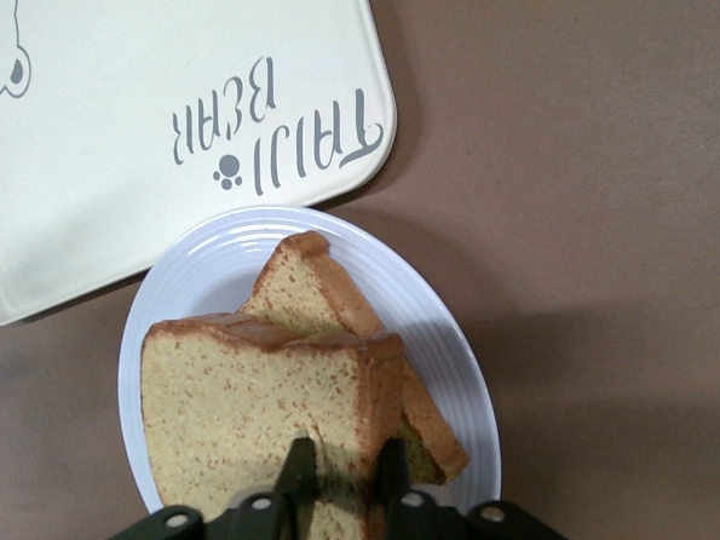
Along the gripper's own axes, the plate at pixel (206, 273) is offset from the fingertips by 7.7 cm to the left, 6.0 cm up and 8.4 cm forward.
